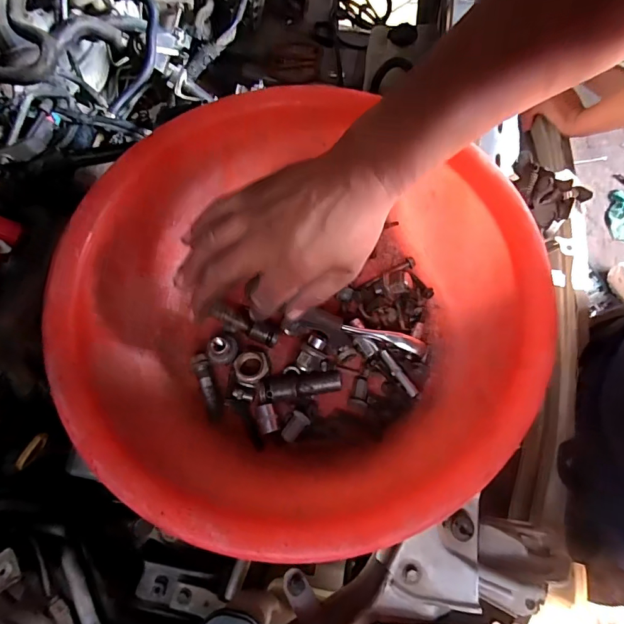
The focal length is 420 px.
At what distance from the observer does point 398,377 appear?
15.28 inches

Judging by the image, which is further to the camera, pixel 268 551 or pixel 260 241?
pixel 260 241

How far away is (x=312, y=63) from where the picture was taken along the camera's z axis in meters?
0.796

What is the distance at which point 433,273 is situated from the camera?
16.16 inches

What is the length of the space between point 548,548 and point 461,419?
29.4cm

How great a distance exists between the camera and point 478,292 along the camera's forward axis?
36.9cm

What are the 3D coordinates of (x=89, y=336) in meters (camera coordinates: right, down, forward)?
(-0.171, 0.019, 0.320)

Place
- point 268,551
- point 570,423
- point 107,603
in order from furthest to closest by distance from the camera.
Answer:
point 570,423
point 107,603
point 268,551

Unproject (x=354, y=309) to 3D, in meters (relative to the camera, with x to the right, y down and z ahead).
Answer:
(0.043, -0.003, 0.420)

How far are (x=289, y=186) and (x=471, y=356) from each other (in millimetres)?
204

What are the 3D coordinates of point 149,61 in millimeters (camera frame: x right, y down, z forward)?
(-221, -340, 567)

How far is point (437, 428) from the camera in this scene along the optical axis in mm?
336

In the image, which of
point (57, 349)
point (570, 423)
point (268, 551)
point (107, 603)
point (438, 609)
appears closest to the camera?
point (268, 551)

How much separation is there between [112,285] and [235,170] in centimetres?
15.6

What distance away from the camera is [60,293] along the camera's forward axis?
0.306m

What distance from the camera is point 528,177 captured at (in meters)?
0.494

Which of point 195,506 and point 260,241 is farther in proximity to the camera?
point 260,241

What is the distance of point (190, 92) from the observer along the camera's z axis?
63.7 cm

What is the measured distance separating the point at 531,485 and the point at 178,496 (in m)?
0.513

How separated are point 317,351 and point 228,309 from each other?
0.314ft

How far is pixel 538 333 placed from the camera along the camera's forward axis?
0.967ft

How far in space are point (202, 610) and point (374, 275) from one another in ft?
1.279

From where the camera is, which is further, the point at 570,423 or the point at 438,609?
the point at 570,423
